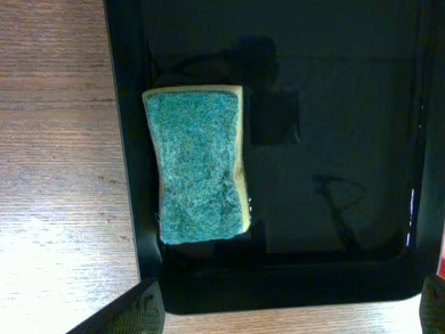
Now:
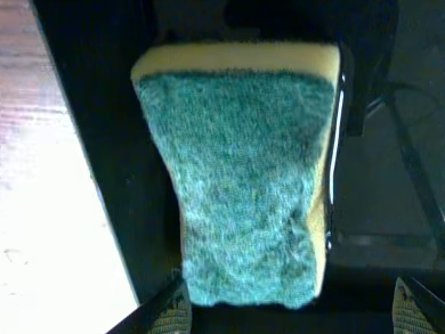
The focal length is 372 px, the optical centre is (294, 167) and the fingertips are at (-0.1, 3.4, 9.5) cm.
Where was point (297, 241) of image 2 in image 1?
[228, 189]
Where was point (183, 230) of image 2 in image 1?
[161, 190]
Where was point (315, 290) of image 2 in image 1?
[241, 224]
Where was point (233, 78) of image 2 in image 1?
[191, 92]
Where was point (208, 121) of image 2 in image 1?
[179, 114]
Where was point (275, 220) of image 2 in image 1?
[215, 174]
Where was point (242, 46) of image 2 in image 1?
[195, 82]
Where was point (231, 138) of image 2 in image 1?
[191, 122]
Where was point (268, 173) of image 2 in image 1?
[210, 144]
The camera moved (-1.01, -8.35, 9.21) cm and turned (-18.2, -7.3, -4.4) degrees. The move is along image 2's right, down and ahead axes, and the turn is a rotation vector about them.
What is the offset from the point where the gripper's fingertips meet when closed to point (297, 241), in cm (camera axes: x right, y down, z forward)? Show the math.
Same point in image 1: (228, 189)
Lens distortion: small
With the camera's turn undone = (228, 189) rotated by (18.2, 7.3, 4.4) degrees = (278, 66)
Shift in y = 66 - 241 = -175 px
Pixels from centre = 66 - 167 = -101 px
Depth = (focal length * move down - pixels from centre * move ahead) / shift = (372 * (-8.35) - (-101) * 9.21) / (-175) = (-3106.2 - (-930.21)) / (-175) = -2175.99 / (-175) = 12.4 cm
Right of the camera = (x - centre x) * depth / focal length = (297 - 294) * 12.4 / 372 = 0.1 cm
Down from the camera = (y - centre y) * depth / focal length = (241 - 167) * 12.4 / 372 = 2.5 cm
Offset = (right, down, depth) - fingertips = (0.1, 2.5, 12.4) - (-0.1, 3.4, 9.5) = (0.2, -0.9, 2.9) cm
Between the fingers? no
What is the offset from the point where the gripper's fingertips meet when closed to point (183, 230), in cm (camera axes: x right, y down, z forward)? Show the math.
Same point in image 1: (161, 190)
Lens distortion: small
With the camera's turn undone = (161, 190) rotated by (18.2, 7.3, 4.4) degrees = (212, 62)
Shift in y = 62 - 230 = -168 px
Pixels from centre = 62 - 167 = -105 px
Depth = (focal length * move down - pixels from centre * move ahead) / shift = (372 * (-8.35) - (-105) * 9.21) / (-168) = (-3106.2 - (-967.05)) / (-168) = -2139.15 / (-168) = 12.7 cm
Right of the camera = (x - centre x) * depth / focal length = (183 - 294) * 12.7 / 372 = -3.8 cm
Down from the camera = (y - centre y) * depth / focal length = (230 - 167) * 12.7 / 372 = 2.2 cm
Offset = (right, down, depth) - fingertips = (-3.8, 2.2, 12.7) - (-0.1, 3.4, 9.5) = (-3.7, -1.2, 3.2) cm
Between the fingers? no
